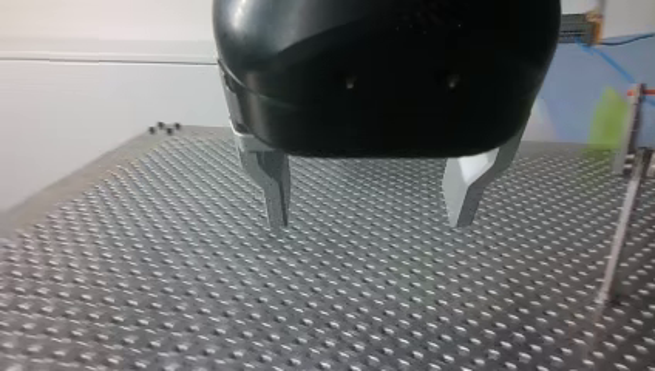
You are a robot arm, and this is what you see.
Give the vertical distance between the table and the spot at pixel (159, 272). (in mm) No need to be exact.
0

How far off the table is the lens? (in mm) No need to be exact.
232

